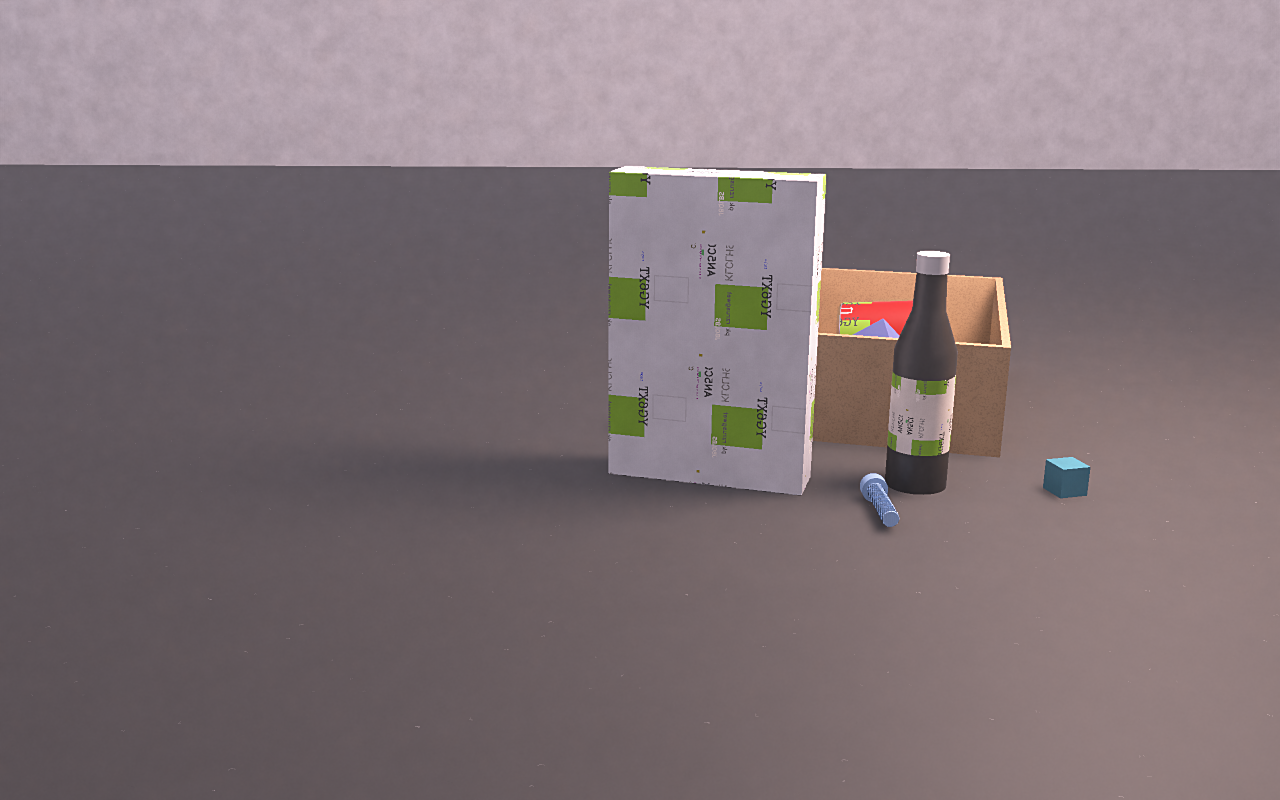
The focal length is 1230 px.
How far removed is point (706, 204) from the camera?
3.719ft

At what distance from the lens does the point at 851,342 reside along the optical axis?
51.29 inches

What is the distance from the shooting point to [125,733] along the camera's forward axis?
782 mm

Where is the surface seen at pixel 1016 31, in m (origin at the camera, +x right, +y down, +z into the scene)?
(1.172, -1.147, 3.817)

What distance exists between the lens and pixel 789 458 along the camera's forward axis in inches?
46.44

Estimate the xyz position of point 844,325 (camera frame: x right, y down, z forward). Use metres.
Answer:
(0.258, -0.094, 1.548)

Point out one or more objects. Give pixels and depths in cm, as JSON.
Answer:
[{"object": "cube", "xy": [1066, 477], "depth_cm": 118.1}, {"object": "bolt", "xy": [879, 498], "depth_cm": 113.1}]

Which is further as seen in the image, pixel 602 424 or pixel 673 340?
pixel 602 424

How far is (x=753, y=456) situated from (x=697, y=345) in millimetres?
121

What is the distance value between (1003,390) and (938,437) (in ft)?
0.468

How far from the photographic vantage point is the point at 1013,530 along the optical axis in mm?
1110

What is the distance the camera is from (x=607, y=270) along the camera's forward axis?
2.263 metres

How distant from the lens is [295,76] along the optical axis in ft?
12.385

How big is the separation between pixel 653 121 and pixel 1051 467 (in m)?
2.843

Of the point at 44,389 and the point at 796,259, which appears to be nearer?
the point at 796,259

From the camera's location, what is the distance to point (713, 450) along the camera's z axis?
3.937 feet

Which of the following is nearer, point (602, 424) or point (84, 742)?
point (84, 742)

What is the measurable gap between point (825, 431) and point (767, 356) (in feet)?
0.696
